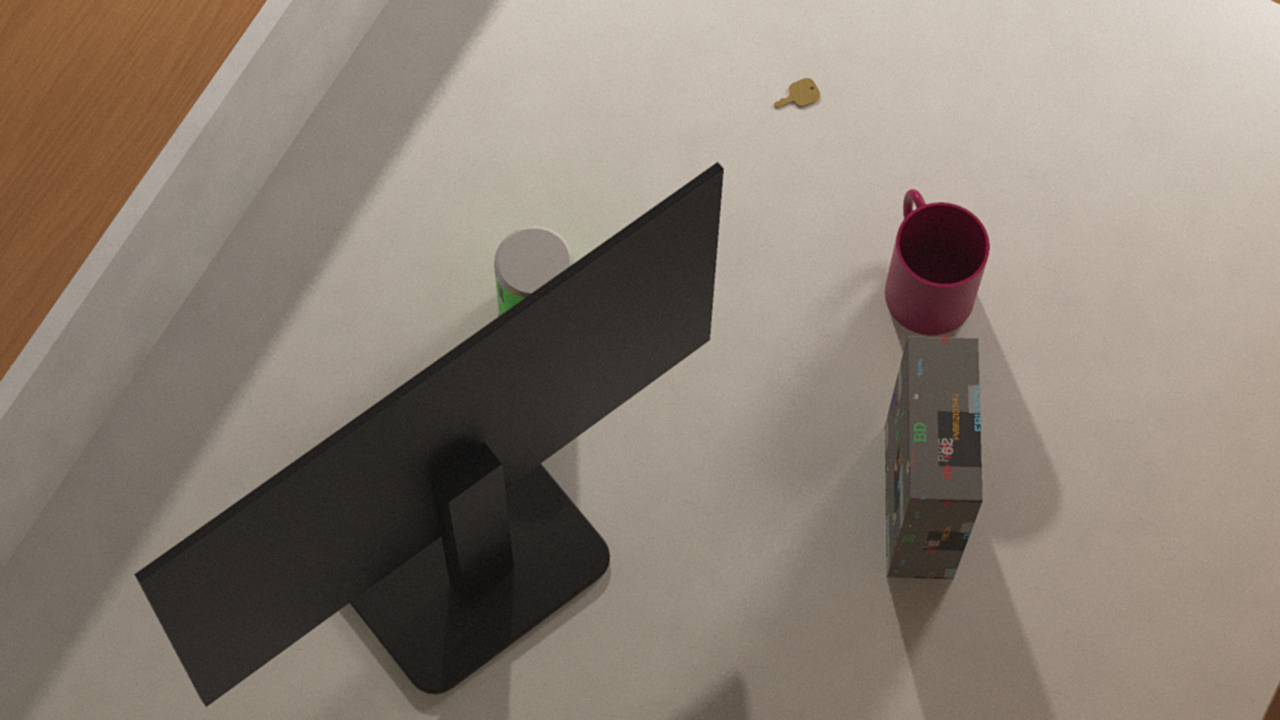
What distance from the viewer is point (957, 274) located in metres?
2.559

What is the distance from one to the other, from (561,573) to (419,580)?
130 mm

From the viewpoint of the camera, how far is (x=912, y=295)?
8.114 feet

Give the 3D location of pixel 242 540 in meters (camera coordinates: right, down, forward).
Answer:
(-0.301, 0.137, 2.009)

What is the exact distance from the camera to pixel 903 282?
2467 millimetres

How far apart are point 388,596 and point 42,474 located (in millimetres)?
335

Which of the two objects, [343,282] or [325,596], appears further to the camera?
[343,282]

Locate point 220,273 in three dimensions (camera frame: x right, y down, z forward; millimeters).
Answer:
(-405, -83, 2558)

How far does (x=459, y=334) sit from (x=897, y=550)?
476 mm

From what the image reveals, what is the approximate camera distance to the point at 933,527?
7.586ft

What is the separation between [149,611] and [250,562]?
403 millimetres

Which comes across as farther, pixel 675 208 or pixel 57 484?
pixel 57 484

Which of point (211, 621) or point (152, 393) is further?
point (152, 393)

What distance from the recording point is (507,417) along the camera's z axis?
218.9 centimetres

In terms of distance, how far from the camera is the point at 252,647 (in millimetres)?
2211

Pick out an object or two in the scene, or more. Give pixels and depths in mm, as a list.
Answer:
- monitor [450, 477]: 2179 mm
- key [801, 93]: 2636 mm

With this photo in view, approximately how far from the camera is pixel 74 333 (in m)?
2.335

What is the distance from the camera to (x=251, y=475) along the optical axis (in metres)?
2.477
